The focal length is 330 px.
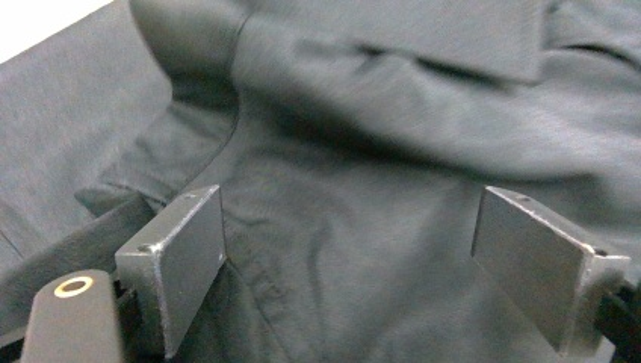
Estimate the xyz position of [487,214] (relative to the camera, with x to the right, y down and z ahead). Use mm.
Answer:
(49, 9, 96)

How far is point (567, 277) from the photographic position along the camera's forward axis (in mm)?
68

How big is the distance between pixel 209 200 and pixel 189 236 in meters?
0.015

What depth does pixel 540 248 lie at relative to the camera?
0.247 feet

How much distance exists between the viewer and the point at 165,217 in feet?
0.258

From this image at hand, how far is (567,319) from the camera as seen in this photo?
0.068 meters

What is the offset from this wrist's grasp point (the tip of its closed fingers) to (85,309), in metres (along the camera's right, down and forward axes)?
(-0.049, 0.014, -0.060)

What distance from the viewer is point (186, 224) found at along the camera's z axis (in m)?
0.076

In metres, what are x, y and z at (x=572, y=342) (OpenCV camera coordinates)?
(0.053, 0.034, 0.068)

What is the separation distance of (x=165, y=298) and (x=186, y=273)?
0.40 inches

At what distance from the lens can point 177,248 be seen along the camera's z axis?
72mm

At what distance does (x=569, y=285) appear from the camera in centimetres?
6.7

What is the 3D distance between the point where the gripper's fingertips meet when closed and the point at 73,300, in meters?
0.079

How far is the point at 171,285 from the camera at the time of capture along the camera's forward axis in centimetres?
6.9

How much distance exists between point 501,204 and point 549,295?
26mm

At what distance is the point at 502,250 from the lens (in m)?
0.089

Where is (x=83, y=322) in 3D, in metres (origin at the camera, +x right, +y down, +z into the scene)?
(-0.037, 0.022, 0.051)

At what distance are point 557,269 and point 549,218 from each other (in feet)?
0.039

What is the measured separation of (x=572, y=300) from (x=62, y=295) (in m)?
0.097
